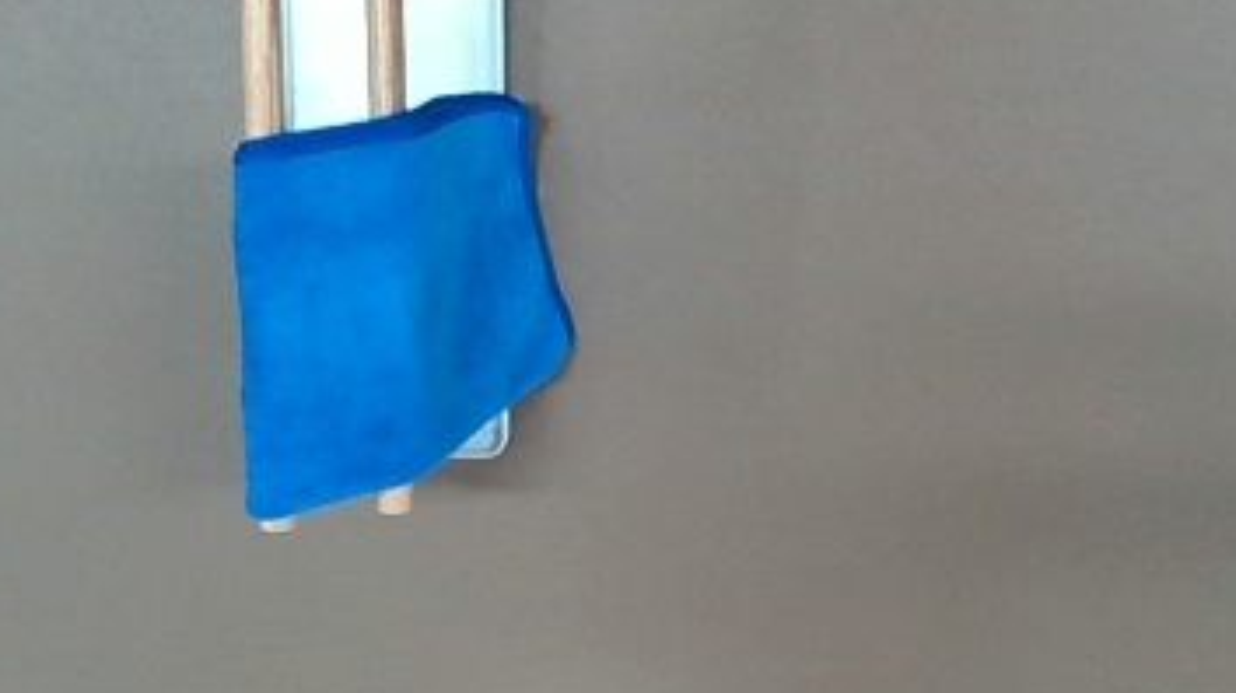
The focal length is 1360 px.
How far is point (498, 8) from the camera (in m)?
0.645
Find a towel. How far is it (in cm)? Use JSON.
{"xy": [404, 309], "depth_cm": 56.3}
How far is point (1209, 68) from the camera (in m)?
0.654
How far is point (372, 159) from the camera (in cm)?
54.7
